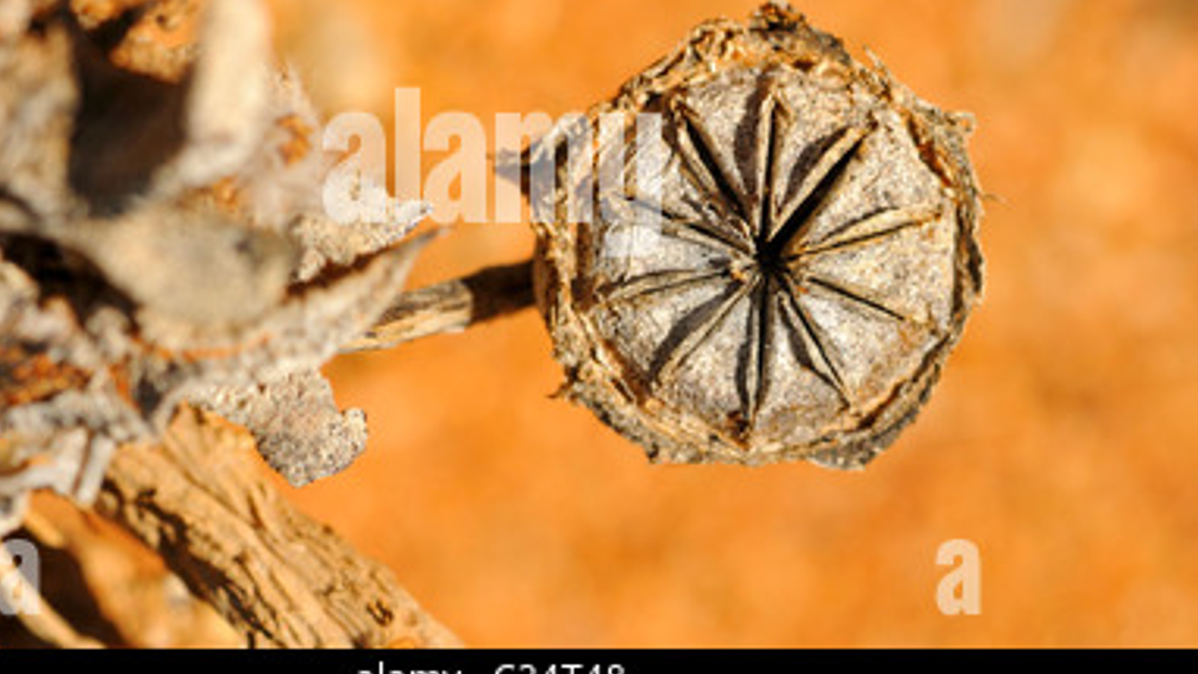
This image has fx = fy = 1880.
1. Set the gripper width for the seed pod rim: how wide is it?
Roughly 1.0cm.
2. What's the distance from my viewpoint to the woody stem at <453, 305>?
About 4.6cm.
